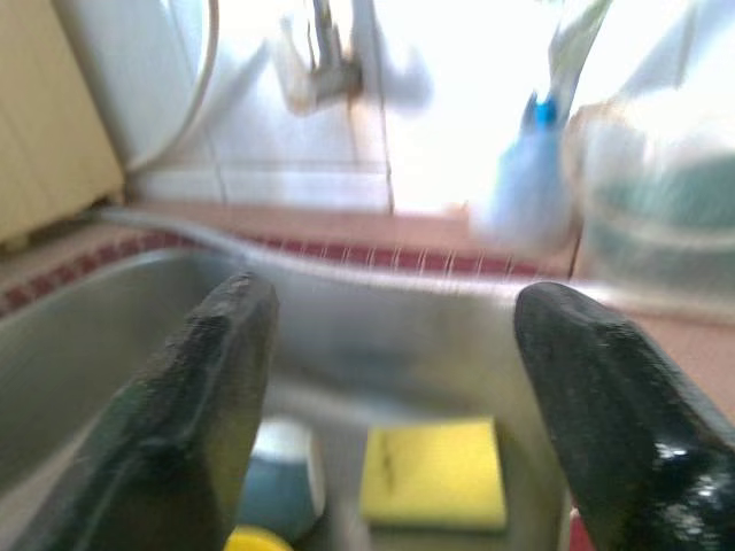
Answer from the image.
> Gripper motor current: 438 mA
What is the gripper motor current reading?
438 mA
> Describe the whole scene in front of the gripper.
The gripper's two dark fingers reach into a metal sink that holds a few objects. Behind it are a tiled ledge and a pale tiled wall with a fixture and a hose. Some blurry containers stand on the right of the ledge.
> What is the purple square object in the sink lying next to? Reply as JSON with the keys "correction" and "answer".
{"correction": "The square object in the sink is yellow, not purple.", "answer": "It is lying to the right of a rounded object that is white on top and bluish-grey below."}
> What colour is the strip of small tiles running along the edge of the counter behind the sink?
Dark red
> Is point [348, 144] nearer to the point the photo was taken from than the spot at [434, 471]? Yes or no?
No.
